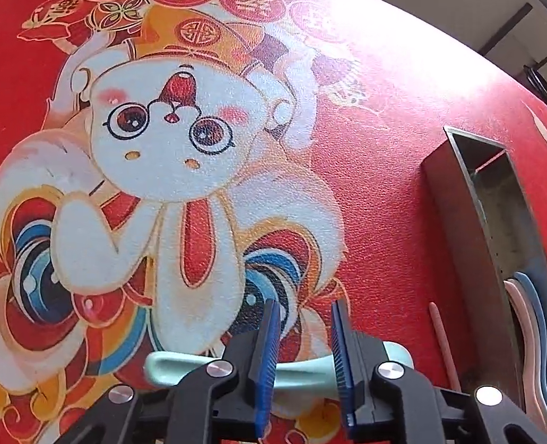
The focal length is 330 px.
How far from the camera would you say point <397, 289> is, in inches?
I'd say 7.5 inches.
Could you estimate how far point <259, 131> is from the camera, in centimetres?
20.5 centimetres or so.
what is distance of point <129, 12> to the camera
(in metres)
Looks like 0.216 metres.
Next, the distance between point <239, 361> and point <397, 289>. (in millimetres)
Approximately 136 millimetres.
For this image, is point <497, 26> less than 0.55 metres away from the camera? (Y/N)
N
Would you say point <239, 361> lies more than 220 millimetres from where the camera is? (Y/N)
N
